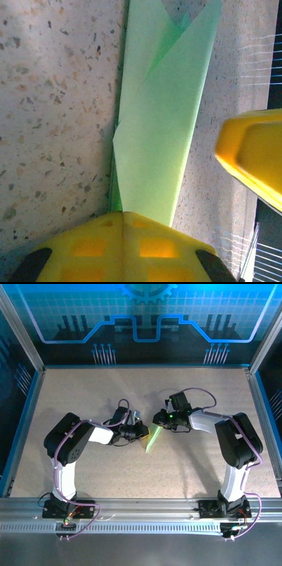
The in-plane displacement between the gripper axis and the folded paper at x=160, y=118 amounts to 1.8cm right and 3.2cm up.
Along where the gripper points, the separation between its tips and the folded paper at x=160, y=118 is 3.8cm.
